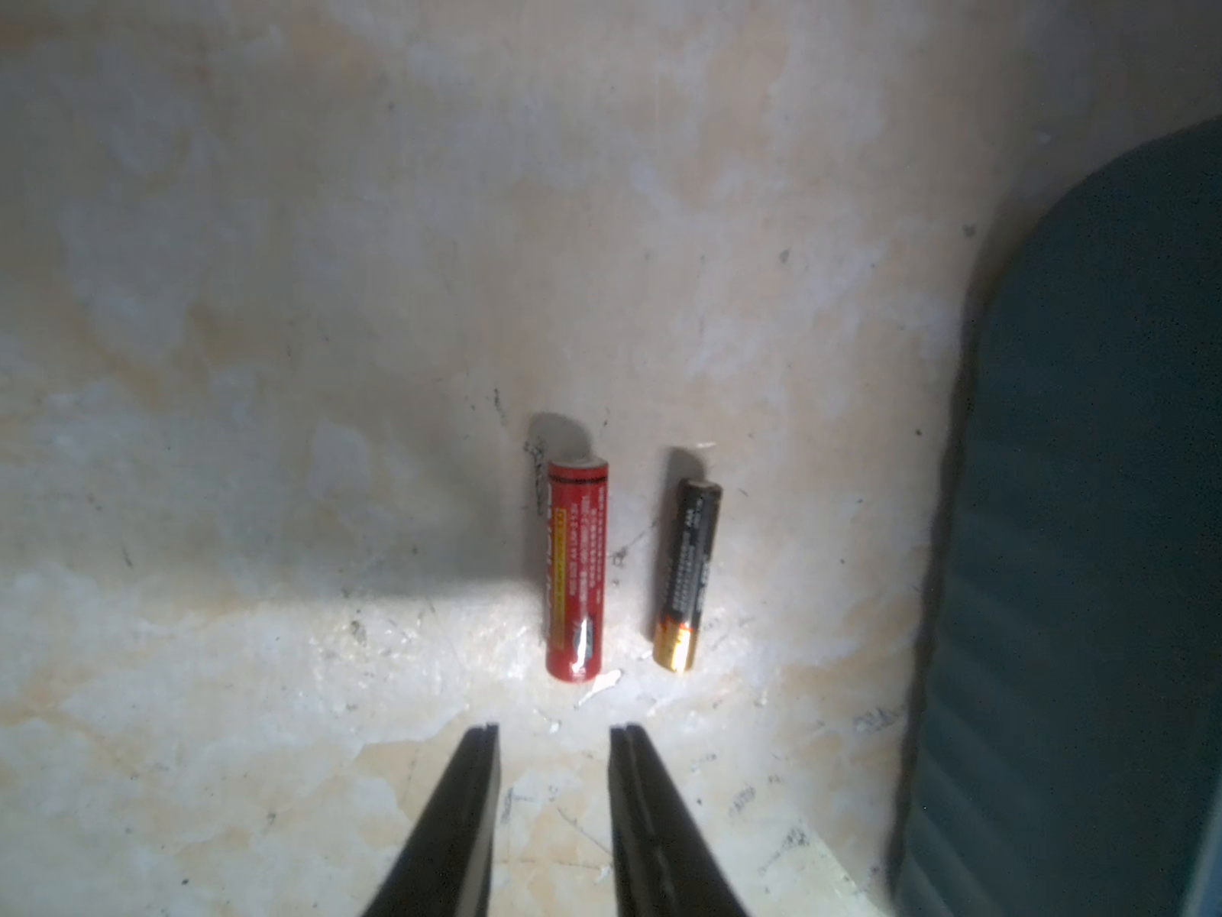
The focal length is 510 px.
Prompt: What is the maximum extent of the red battery at <577, 570>? Roughly is fine. Reply in plain English.
Response: Maybe 5 cm.

Prompt: How far back from the lens is the red battery at <577, 570>? Roughly is fine. Reply in plain English.
Response: Close to 11 cm.

Prompt: What is the depth value of the black battery at <684, 577>? Roughly is fine. Reply in plain English.
Response: 12 cm, roughly.

